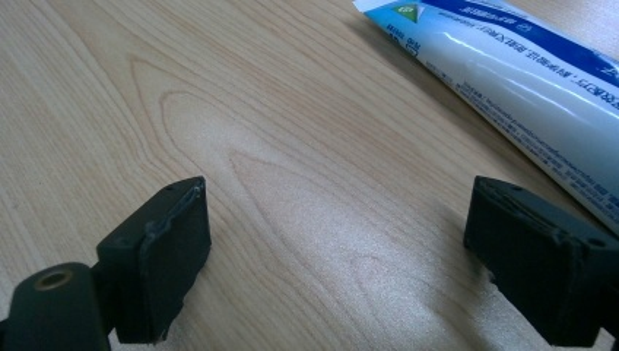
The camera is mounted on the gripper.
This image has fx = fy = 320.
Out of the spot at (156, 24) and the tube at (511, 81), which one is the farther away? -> the spot at (156, 24)
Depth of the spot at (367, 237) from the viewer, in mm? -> about 102 millimeters
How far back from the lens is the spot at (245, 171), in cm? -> about 11.4 centimeters
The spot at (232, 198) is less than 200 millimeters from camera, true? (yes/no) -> yes
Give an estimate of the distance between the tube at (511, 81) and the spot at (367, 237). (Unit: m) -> about 0.071 meters
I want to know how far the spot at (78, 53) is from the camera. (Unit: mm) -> about 145 millimeters
